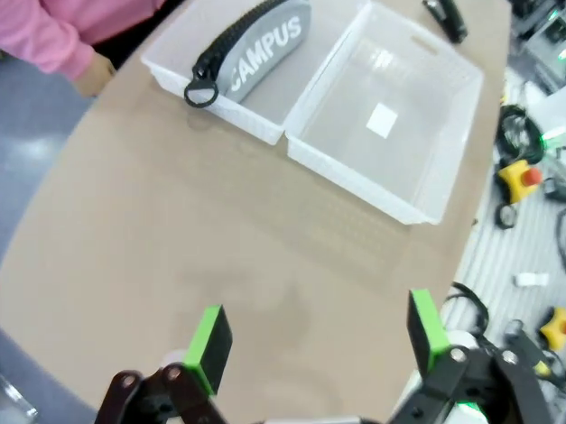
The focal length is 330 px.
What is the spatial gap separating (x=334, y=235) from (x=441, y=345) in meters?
0.326

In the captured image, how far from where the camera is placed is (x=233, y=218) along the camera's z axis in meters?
0.411

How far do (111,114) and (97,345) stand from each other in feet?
1.063

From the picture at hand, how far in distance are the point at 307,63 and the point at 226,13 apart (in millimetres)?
159

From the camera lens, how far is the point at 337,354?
389 millimetres

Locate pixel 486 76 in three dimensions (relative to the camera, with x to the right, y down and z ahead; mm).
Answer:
(401, -271, 523)

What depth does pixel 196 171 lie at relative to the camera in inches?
16.43

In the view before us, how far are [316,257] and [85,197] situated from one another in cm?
32.3

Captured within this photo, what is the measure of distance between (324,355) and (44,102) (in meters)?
1.759

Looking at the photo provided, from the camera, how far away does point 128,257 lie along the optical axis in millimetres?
385

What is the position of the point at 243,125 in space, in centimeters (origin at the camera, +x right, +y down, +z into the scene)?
(-5.2, -11.3, 41.6)

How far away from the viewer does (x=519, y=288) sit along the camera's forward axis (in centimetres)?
58.9

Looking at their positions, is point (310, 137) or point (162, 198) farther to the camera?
point (310, 137)

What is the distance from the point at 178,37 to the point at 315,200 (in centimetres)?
29.7

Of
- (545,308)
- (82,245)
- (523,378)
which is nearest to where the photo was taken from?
(523,378)

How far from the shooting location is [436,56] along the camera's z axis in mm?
449

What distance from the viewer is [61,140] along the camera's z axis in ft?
4.237

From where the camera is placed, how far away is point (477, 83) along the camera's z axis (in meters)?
0.427

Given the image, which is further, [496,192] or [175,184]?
[496,192]

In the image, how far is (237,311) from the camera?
38.7cm

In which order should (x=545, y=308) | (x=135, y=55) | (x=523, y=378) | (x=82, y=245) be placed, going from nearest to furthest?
(x=523, y=378)
(x=82, y=245)
(x=135, y=55)
(x=545, y=308)

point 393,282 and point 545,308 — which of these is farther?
point 545,308

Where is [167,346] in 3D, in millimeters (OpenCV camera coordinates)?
(-144, 167, 367)
